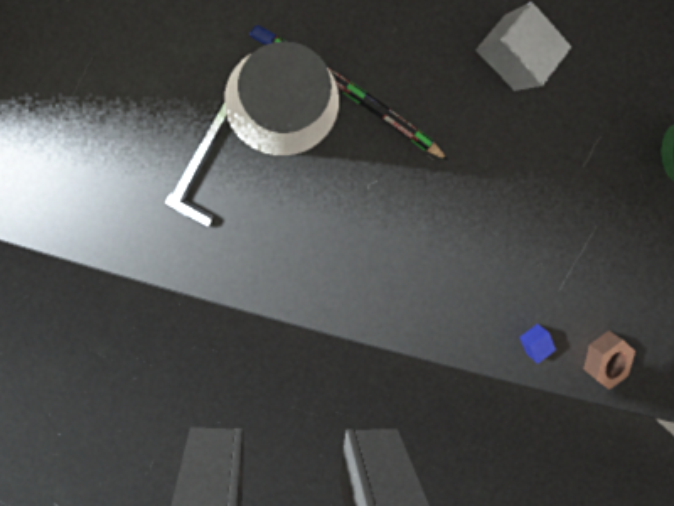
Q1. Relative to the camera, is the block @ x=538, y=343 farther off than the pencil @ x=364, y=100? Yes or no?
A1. Yes

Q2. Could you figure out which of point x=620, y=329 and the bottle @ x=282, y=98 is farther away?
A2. Point x=620, y=329

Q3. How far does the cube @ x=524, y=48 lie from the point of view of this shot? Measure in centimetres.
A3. 24.1 centimetres

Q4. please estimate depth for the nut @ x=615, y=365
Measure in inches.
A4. 13.3 inches

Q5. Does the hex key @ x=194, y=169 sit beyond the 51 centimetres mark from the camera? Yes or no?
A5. No

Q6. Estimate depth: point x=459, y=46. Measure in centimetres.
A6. 27.2 centimetres

